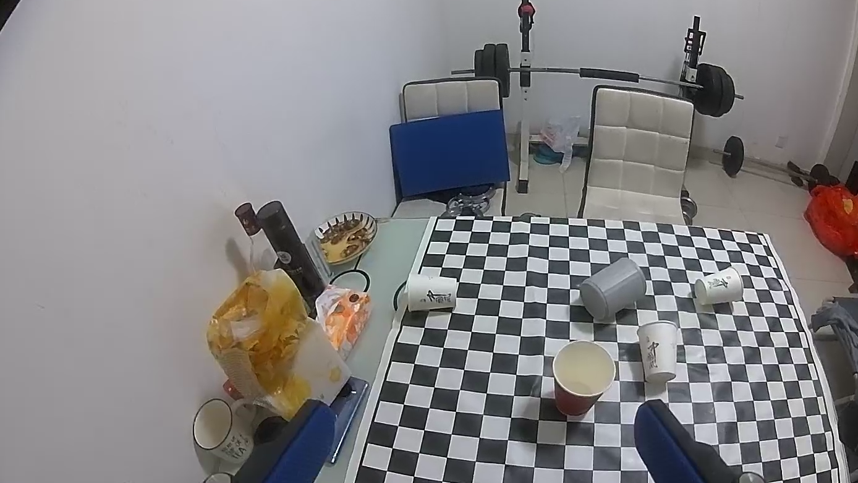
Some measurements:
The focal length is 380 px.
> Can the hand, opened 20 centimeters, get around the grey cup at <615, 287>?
yes
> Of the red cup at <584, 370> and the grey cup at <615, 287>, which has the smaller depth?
the red cup
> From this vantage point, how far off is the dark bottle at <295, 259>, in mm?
639 millimeters
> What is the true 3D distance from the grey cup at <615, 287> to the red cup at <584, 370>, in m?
0.201 meters
